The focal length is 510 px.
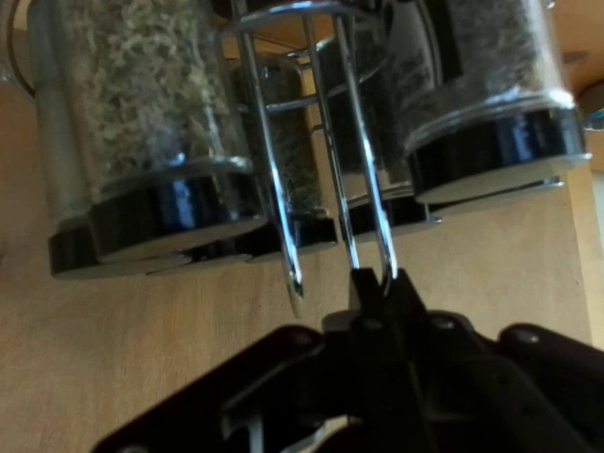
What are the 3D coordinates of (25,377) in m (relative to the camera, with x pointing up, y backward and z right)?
(-0.091, -0.301, -0.167)

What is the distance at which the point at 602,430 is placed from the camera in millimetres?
105

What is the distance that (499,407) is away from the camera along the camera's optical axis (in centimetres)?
9.0

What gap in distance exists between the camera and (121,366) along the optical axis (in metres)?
0.325

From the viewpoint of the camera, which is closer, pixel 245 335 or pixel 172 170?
pixel 172 170

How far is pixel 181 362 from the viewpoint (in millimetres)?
343

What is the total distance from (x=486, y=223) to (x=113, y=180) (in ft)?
1.414

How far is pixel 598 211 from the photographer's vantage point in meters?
0.708

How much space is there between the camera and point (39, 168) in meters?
0.326

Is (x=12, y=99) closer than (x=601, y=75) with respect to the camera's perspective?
Yes

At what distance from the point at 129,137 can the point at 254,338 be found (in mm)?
280

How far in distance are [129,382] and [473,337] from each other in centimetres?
26.5

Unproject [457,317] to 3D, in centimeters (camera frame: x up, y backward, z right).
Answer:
(-2.4, -13.2, 4.0)

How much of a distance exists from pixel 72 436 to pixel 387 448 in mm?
291

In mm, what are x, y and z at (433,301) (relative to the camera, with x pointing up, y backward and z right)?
(-65, -439, 113)

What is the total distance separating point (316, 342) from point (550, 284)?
45.9cm

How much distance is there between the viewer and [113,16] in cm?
11.3

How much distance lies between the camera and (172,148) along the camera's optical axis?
0.113 meters

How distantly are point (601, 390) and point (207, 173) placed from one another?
95 millimetres

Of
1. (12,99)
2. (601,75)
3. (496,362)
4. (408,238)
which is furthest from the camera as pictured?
(601,75)

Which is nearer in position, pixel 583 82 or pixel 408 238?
pixel 408 238

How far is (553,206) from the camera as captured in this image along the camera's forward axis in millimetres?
531

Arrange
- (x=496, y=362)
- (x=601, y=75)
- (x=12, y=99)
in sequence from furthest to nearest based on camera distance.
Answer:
1. (x=601, y=75)
2. (x=12, y=99)
3. (x=496, y=362)
